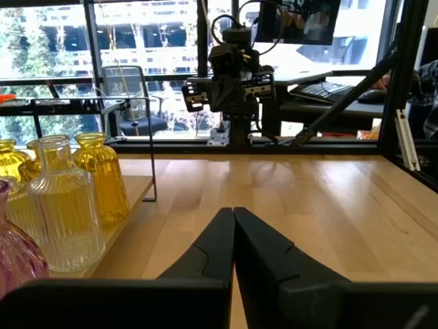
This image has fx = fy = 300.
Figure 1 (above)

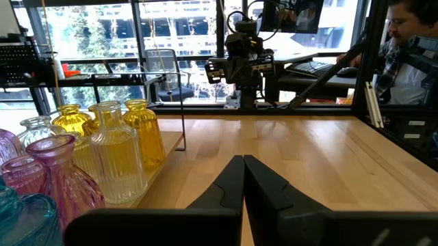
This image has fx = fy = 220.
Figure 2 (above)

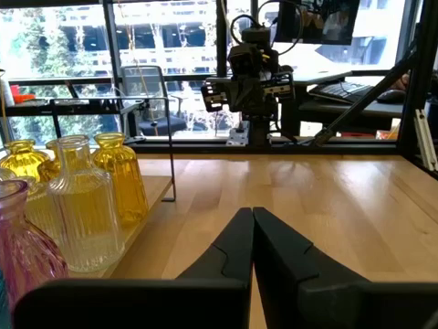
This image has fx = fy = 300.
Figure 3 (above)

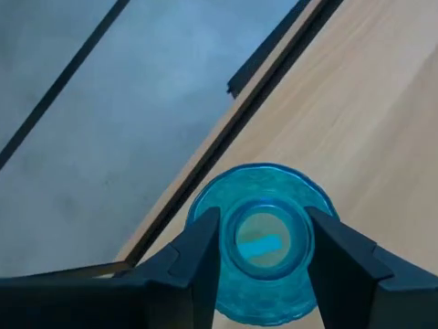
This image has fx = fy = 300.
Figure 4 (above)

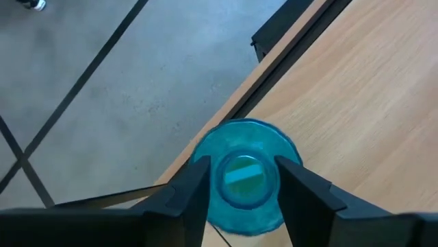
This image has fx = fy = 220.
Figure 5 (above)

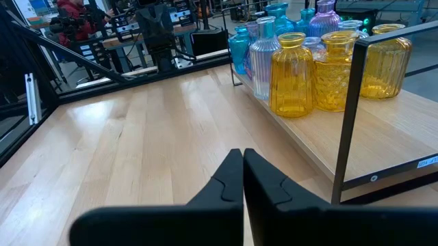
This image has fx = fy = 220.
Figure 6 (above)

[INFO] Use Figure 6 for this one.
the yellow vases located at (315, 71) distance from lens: 0.31 m
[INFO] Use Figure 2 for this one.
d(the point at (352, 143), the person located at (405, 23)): 0.54 m
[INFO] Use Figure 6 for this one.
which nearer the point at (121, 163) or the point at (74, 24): the point at (121, 163)
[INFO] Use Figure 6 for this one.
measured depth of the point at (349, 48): 0.28 m
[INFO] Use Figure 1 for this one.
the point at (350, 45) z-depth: 2.84 m
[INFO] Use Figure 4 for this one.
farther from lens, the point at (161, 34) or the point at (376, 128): the point at (161, 34)
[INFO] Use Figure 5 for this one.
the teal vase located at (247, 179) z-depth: 0.10 m
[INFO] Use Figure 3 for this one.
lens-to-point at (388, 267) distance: 0.34 m
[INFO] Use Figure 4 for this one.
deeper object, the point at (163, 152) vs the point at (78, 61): the point at (78, 61)
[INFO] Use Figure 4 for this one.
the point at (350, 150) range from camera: 0.23 m
